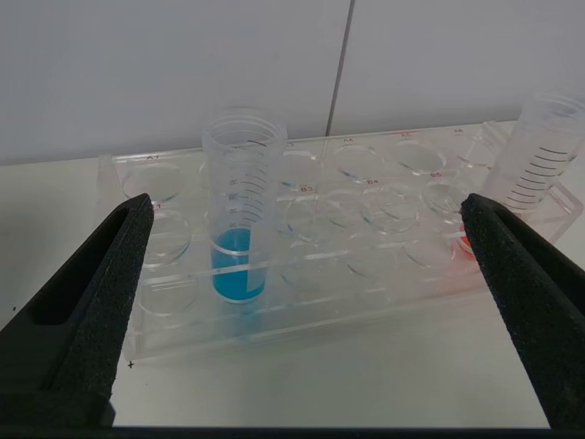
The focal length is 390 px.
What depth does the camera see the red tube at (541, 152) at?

approx. 177 mm

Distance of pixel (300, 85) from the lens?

approx. 310 mm

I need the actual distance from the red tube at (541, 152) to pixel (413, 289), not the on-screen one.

approx. 116 mm

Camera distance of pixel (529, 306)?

approx. 87 mm

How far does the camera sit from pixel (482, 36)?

approx. 330 mm

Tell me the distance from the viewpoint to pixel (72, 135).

approx. 286 mm

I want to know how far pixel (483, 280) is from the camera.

approx. 271 mm

